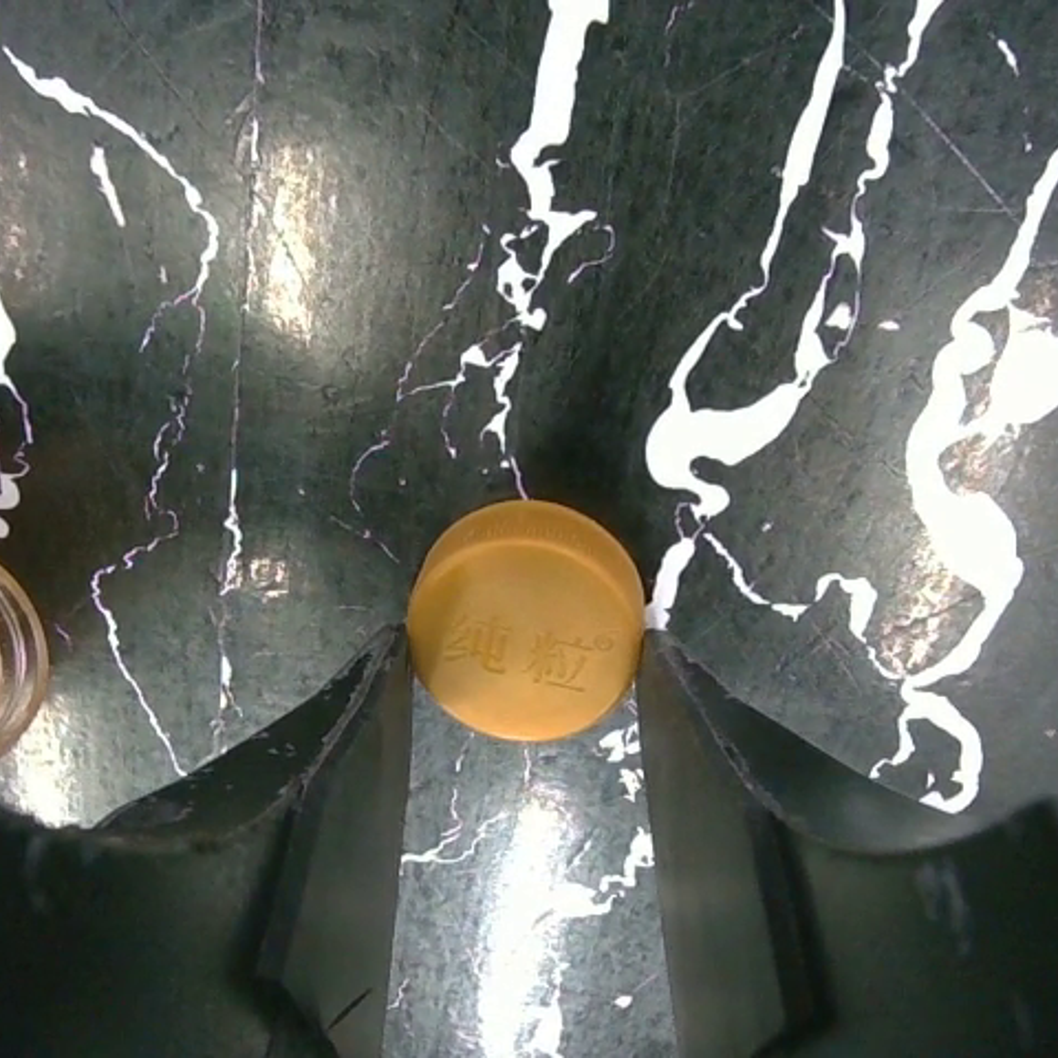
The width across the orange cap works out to 36 mm.
